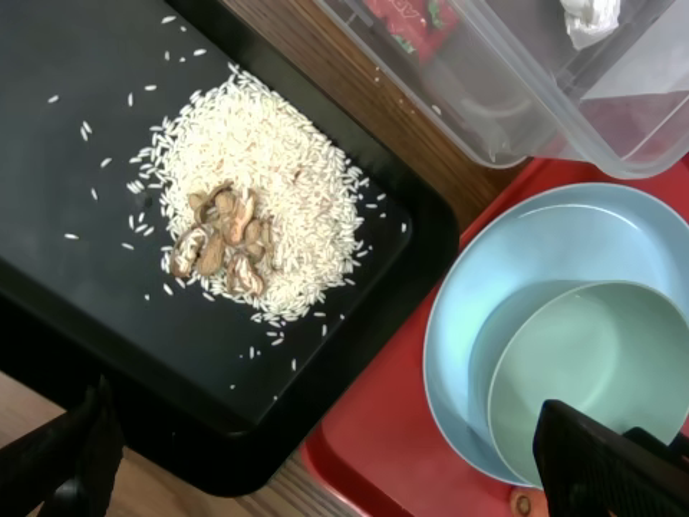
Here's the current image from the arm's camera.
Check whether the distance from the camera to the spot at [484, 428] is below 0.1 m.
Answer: No.
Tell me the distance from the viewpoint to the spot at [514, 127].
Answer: 0.251 m.
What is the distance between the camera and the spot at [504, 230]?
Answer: 0.268 m.
